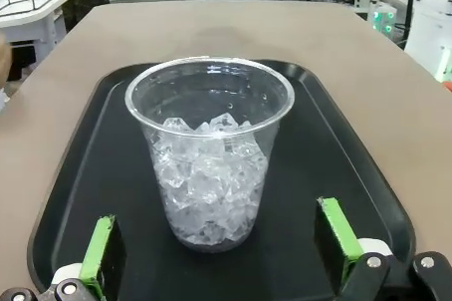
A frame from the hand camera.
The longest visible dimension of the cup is 0.114 m.
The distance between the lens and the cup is 0.182 m.
